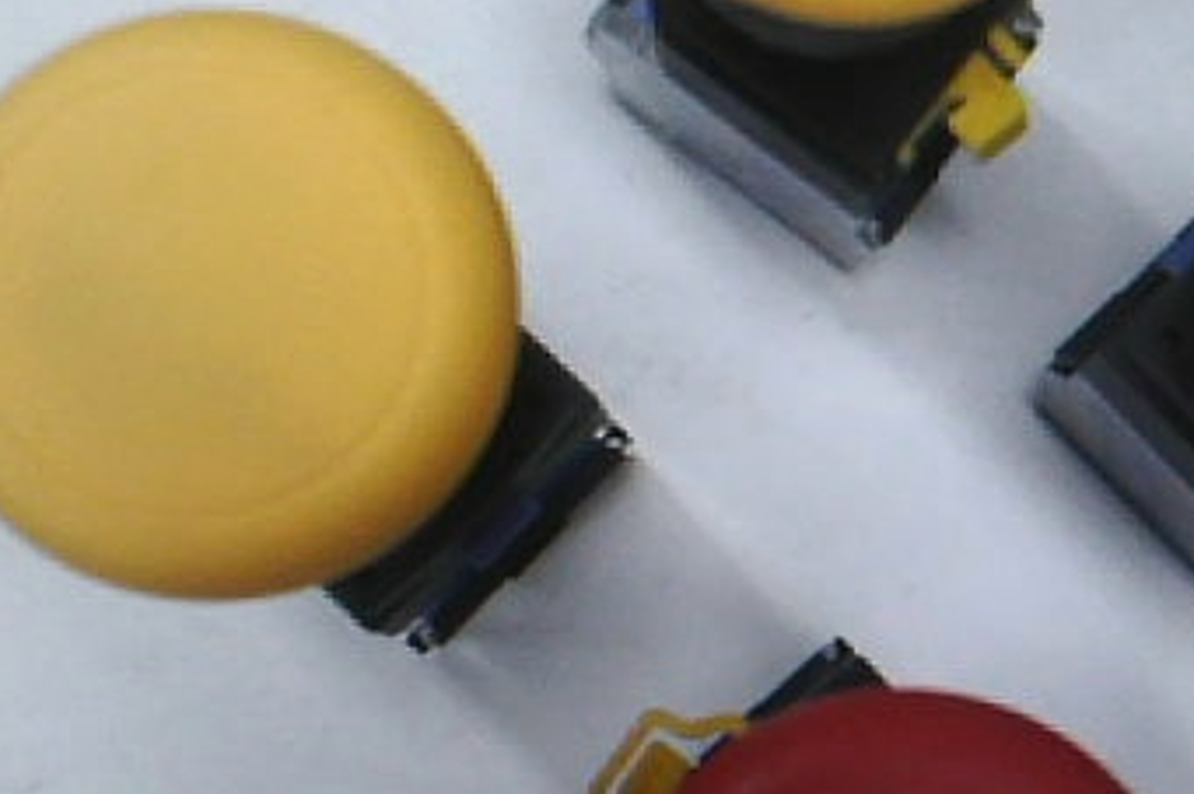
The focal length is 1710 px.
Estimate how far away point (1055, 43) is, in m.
0.19
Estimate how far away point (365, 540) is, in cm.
10.9
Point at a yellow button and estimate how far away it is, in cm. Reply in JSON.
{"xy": [218, 274], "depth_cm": 10.7}
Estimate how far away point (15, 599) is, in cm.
18.0
